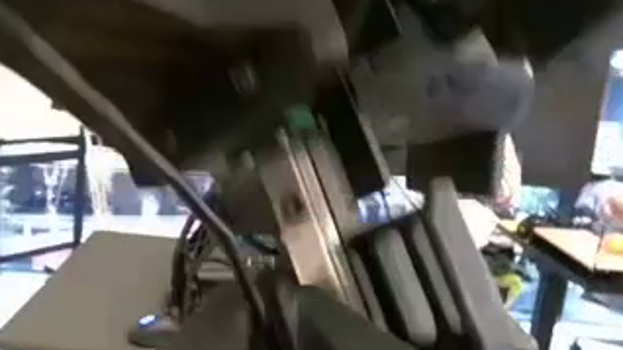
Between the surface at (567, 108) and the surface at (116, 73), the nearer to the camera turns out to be the surface at (116, 73).
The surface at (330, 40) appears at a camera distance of 4.5 in.
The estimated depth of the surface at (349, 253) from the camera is 5.1 in.
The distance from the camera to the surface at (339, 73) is 4.6 in.
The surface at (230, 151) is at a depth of 5.1 in.
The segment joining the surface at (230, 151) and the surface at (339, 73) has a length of 1.1 in.
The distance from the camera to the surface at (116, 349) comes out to 34.6 in.
